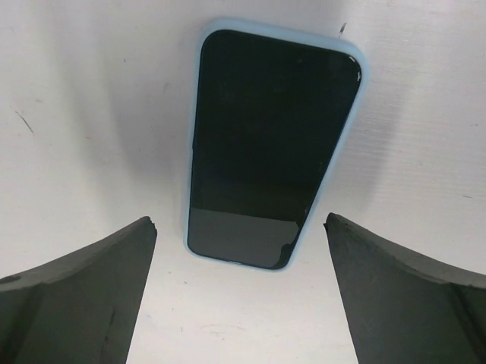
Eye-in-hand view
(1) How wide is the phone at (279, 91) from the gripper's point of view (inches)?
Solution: Approximately 2.8 in.
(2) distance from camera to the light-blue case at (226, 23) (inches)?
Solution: Approximately 4.9 in.
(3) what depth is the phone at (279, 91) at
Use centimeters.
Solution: Approximately 13.0 cm.
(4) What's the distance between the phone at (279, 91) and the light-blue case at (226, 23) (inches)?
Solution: Approximately 1.4 in.
